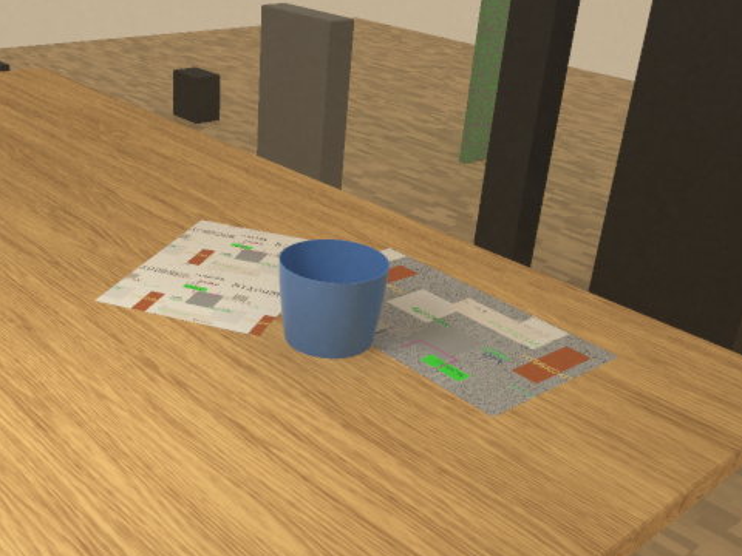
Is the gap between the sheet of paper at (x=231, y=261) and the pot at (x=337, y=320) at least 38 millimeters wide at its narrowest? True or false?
False.
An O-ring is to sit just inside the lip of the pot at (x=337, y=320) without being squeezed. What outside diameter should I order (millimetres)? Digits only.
118
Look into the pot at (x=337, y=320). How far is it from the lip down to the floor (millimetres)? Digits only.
91
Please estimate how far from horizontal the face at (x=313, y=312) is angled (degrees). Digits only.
84
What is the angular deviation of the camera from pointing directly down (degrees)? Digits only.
66
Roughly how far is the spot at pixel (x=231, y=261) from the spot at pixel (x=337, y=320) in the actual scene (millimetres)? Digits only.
290
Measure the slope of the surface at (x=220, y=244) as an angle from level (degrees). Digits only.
0
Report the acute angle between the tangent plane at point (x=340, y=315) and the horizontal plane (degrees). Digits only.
84
